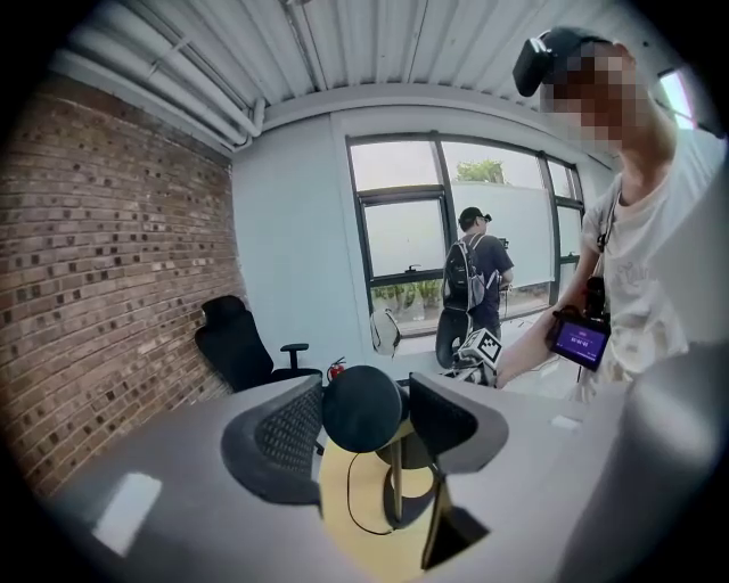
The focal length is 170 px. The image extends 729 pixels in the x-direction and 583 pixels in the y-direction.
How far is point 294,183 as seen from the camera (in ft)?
4.287

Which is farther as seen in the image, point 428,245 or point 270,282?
point 428,245

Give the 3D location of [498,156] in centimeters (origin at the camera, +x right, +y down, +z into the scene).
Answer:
(162.2, -162.1, 140.0)

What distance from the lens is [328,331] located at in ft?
5.120

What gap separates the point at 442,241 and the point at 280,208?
1.590 m

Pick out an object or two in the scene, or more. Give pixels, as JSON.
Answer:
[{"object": "backpack", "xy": [473, 273]}]

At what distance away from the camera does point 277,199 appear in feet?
4.367

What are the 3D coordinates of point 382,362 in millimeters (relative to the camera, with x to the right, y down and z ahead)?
(195, 696, 1610)

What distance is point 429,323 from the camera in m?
1.863

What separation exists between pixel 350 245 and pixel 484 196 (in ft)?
5.223

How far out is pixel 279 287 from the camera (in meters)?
1.481

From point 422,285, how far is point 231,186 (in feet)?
7.193

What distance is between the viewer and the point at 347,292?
4.896 ft

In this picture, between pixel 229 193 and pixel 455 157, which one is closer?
pixel 229 193

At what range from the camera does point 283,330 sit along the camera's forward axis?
1562 mm

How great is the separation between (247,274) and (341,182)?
1.200 meters

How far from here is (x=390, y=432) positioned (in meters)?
0.080

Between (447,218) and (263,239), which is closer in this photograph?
(263,239)
